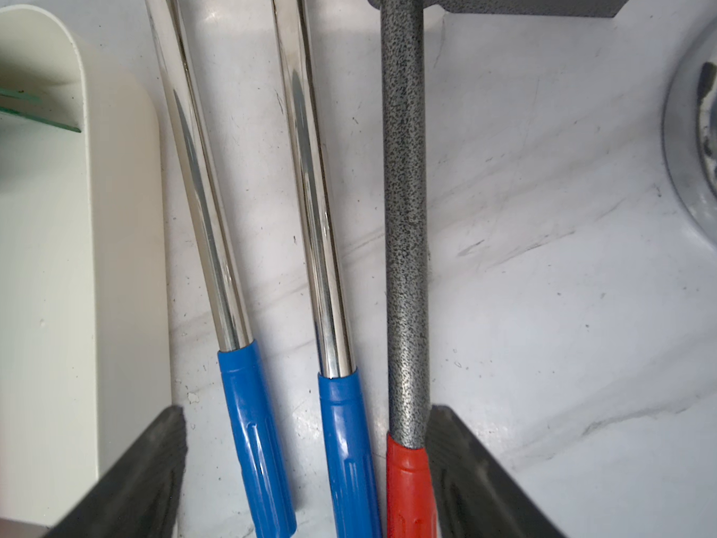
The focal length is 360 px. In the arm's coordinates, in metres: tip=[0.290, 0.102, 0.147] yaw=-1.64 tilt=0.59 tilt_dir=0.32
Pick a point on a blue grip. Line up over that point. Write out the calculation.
Blue grip: at (263, 467)
Where the gripper would land: (361, 326)
Gap right in the image ≈ -0.057 m
Gap up in the image ≈ -0.077 m
Image right, in the arm's axes = (cos(yaw), sin(yaw)) = (cos(-1.64), sin(-1.64)) = (-0.069, -0.998)
Image up, in the arm's axes = (-sin(yaw), cos(yaw)) = (0.998, -0.069)
Move = gap right × image right + gap up × image up = -0.057 × (-0.069, -0.998) + (-0.077) × (0.998, -0.069) = (-0.073, 0.062) m
Goal = tip + move = (0.290, 0.102) + (-0.073, 0.062) = (0.217, 0.164) m
Distance to move = √((-0.073)² + 0.062²) = 0.096 m
Already lined up (within 0.02 m)? 0.096 ≥ 0.02, so no
